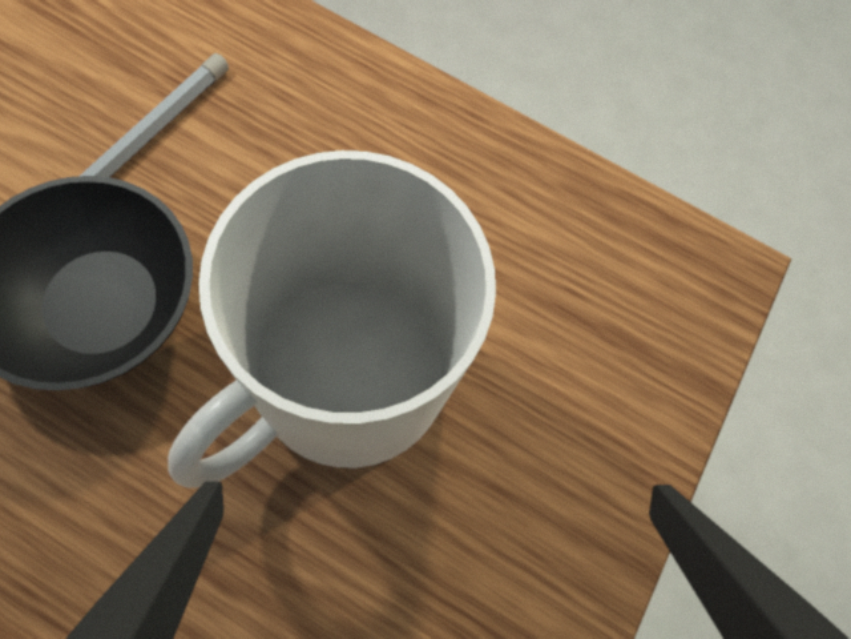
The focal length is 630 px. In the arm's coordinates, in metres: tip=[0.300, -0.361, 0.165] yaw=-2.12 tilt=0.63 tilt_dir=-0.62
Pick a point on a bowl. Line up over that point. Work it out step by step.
Bowl: at (71, 282)
Where the gripper would land if it went straight down: (397, 521)
Offset right in the picture ≈ -0.155 m
Offset up in the picture ≈ 0.107 m
Picture right, in the arm's axes = (cos(yaw), sin(yaw)) = (cos(-2.12), sin(-2.12)) = (-0.522, -0.853)
Picture up, in the arm's axes = (-sin(yaw), cos(yaw)) = (0.853, -0.522)
Move = offset right × picture right + offset up × picture up = -0.155 × (-0.522, -0.853) + 0.107 × (0.853, -0.522) = (0.172, 0.076) m
Target = tip + move = (0.300, -0.361) + (0.172, 0.076) = (0.472, -0.285) m
Distance to move = √(0.172² + 0.076²) = 0.188 m
Lined up before the move (within 0.02 m)? 0.188 ≥ 0.02, so no
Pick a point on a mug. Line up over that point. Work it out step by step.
Mug: at (338, 312)
Where the gripper would land if it went straight down: (397, 521)
Offset right in the picture ≈ -0.029 m
Offset up in the picture ≈ 0.096 m
Picture right, in the arm's axes = (cos(yaw), sin(yaw)) = (cos(-2.12), sin(-2.12)) = (-0.522, -0.853)
Picture up, in the arm's axes = (-sin(yaw), cos(yaw)) = (0.853, -0.522)
Move = offset right × picture right + offset up × picture up = -0.029 × (-0.522, -0.853) + 0.096 × (0.853, -0.522) = (0.097, -0.025) m
Target = tip + move = (0.300, -0.361) + (0.097, -0.025) = (0.397, -0.386) m
Distance to move = √(0.097² + (-0.025)²) = 0.100 m
Lined up before the move (within 0.02 m)? 0.100 ≥ 0.02, so no
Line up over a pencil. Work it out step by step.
Pencil: at (158, 117)
Where the gripper would land if it went straight down: (397, 521)
Offset right in the picture ≈ -0.125 m
Offset up in the picture ≈ 0.198 m
Picture right, in the arm's axes = (cos(yaw), sin(yaw)) = (cos(-2.12), sin(-2.12)) = (-0.522, -0.853)
Picture up, in the arm's axes = (-sin(yaw), cos(yaw)) = (0.853, -0.522)
Move = offset right × picture right + offset up × picture up = -0.125 × (-0.522, -0.853) + 0.198 × (0.853, -0.522) = (0.234, 0.003) m
Target = tip + move = (0.300, -0.361) + (0.234, 0.003) = (0.534, -0.358) m
Distance to move = √(0.234² + 0.003²) = 0.234 m
Lined up before the move (within 0.02 m)? 0.234 ≥ 0.02, so no
